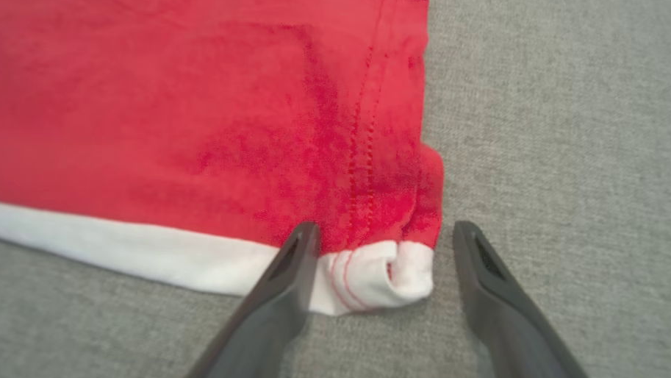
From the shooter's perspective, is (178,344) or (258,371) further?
(178,344)

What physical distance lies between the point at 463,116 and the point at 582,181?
4.2 centimetres

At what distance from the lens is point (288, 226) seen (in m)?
0.10

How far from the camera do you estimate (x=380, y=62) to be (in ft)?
0.40

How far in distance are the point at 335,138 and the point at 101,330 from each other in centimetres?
7.8

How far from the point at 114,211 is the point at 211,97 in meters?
0.04

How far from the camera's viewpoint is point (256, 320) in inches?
2.92

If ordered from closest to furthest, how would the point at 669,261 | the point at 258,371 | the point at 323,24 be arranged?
the point at 258,371, the point at 669,261, the point at 323,24

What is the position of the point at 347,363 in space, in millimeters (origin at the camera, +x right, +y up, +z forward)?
(3, -41, 84)

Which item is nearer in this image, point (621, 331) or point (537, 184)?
point (621, 331)

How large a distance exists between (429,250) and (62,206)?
0.10 meters

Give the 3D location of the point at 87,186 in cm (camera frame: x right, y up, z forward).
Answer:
(-7.0, 0.1, 10.9)

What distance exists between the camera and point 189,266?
9.9 centimetres

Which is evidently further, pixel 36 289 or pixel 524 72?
pixel 524 72

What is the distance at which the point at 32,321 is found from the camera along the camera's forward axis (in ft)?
0.32

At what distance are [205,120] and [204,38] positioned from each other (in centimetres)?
3.7

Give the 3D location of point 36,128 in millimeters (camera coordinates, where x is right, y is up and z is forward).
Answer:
(-92, 19, 119)

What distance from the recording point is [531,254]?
0.09 m

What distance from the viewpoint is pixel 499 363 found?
0.232 ft

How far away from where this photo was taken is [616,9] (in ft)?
0.51

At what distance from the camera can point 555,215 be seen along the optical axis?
0.324ft

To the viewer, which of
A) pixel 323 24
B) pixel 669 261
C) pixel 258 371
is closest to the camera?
pixel 258 371

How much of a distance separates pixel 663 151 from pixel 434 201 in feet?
0.27
